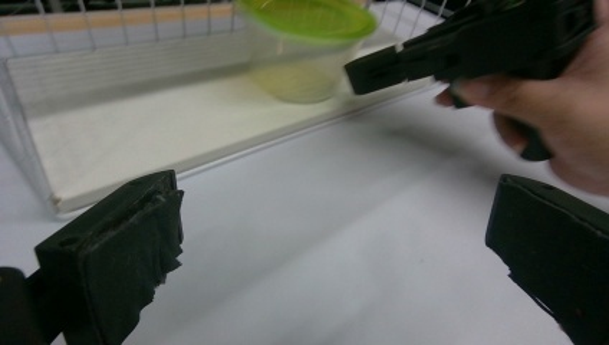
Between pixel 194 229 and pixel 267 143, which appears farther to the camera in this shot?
pixel 267 143

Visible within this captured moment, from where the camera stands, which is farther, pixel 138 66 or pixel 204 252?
pixel 138 66

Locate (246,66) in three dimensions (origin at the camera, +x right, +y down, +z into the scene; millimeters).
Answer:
(-53, -96, 282)

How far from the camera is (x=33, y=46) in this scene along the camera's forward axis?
0.244 meters

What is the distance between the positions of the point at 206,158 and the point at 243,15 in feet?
0.350

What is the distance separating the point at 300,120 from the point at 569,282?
19.5 centimetres

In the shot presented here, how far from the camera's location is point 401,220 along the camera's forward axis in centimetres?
20.4

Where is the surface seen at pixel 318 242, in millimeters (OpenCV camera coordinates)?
(8, 40, 181)

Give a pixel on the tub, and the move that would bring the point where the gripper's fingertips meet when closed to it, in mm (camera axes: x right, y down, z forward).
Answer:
[309,39], offset (-6, -99, 100)

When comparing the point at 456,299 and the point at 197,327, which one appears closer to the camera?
the point at 197,327

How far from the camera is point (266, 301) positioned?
15.2cm

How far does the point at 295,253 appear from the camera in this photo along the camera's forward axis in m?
0.174

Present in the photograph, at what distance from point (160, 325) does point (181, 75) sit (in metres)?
0.191

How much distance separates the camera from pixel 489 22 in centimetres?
16.7

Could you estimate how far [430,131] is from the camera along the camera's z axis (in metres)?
0.286

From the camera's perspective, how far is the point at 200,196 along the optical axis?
0.624 feet

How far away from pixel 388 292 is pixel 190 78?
0.215 meters

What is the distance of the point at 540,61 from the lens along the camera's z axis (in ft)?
0.537
